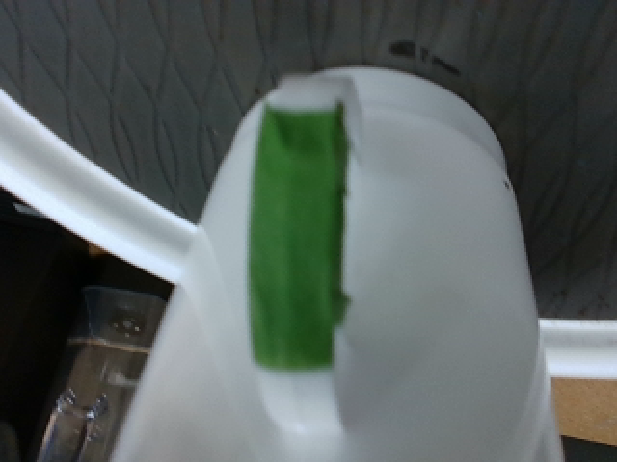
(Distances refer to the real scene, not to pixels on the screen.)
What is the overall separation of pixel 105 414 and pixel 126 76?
0.38m

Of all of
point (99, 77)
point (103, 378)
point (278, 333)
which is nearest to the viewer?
point (278, 333)

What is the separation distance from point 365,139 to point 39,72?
7.4 centimetres

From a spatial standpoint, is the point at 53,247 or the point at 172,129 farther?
the point at 53,247

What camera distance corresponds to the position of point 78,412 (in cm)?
41.1

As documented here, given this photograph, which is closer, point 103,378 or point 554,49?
point 554,49

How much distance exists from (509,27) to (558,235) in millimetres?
60

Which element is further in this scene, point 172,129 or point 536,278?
point 536,278

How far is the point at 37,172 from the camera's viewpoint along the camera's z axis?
5.49 inches

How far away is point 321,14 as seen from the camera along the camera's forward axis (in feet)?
0.36

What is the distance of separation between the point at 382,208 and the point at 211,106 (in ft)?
0.18

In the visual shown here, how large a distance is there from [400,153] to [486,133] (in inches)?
1.12

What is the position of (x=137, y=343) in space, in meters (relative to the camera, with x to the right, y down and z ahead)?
(-0.163, 0.103, 0.534)

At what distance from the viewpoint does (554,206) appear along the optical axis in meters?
0.14

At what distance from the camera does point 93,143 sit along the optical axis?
141mm

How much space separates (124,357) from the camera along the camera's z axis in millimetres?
516

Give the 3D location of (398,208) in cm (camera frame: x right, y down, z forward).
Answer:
(1.3, -0.3, 9.2)

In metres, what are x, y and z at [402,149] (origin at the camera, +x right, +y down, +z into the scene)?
(0.014, -0.014, 0.101)

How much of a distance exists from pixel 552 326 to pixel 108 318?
438 mm

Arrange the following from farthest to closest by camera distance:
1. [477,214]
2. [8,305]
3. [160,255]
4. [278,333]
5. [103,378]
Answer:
[103,378] > [8,305] > [160,255] > [477,214] > [278,333]

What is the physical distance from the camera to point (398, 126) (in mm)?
105

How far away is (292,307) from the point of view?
0.170 ft

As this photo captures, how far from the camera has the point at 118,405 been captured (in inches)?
18.59
